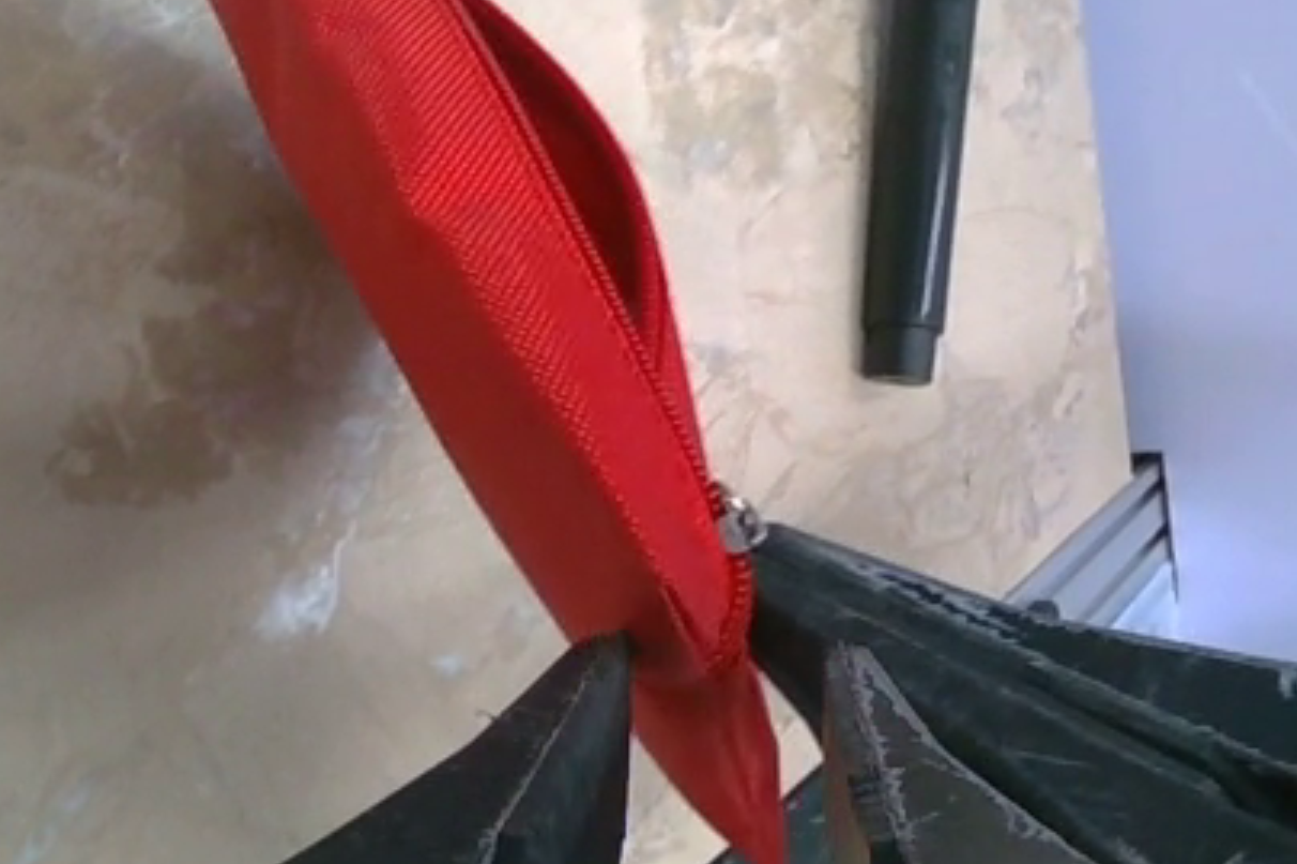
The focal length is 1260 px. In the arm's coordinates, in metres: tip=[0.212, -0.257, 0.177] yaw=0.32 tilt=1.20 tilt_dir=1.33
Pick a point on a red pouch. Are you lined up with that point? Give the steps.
Red pouch: at (467, 184)
Going straight down, the gripper lands at: (50, 615)
Gap right in the image ≈ -0.022 m (as if seen from straight overhead; perspective puts the point's pixel right of the landing spot)
Gap up in the image ≈ 0.057 m
Image right, in the arm's axes = (cos(yaw), sin(yaw)) = (cos(0.32), sin(0.32)) = (0.949, 0.315)
Image up, in the arm's axes = (-sin(yaw), cos(yaw)) = (-0.315, 0.949)
Move = gap right × image right + gap up × image up = -0.022 × (0.949, 0.315) + 0.057 × (-0.315, 0.949) = (-0.039, 0.047) m
New position = tip + move = (0.212, -0.257) + (-0.039, 0.047) = (0.173, -0.210) m
Length of the move = √((-0.039)² + 0.047²) = 0.061 m
Lined up (within 0.02 m)? 0.061 ≥ 0.02, so no
